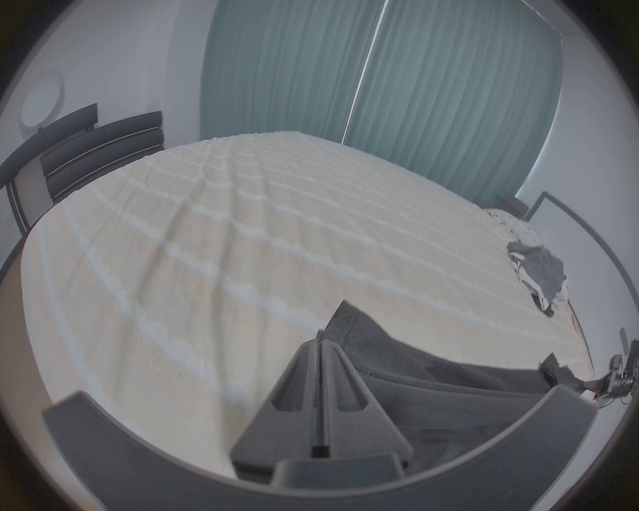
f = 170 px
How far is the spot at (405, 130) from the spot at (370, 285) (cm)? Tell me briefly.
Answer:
roughly 150.1 cm
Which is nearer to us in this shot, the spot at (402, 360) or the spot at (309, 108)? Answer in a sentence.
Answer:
I'd say the spot at (402, 360).
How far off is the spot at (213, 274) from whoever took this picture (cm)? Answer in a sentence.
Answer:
It's roughly 15.0 cm from the lens.
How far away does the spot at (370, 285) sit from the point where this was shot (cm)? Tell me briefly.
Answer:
18.9 cm, roughly.
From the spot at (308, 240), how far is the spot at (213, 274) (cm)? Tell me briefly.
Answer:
Around 11.7 cm.
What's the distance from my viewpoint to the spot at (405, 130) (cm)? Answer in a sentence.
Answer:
Its depth is about 109.3 cm.
